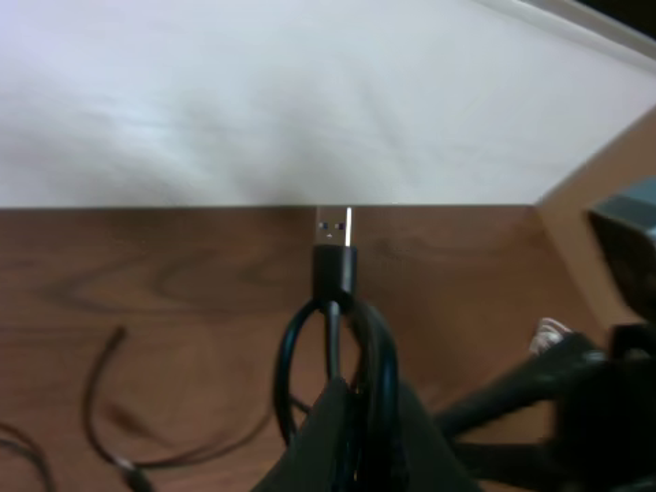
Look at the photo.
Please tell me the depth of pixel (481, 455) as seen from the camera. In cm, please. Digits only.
16.7
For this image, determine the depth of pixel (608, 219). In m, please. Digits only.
0.129
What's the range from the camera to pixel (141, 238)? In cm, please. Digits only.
54.2
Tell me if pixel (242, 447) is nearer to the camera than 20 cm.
no
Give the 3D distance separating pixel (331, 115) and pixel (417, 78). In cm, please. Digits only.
10.8
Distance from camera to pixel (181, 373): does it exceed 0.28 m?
yes
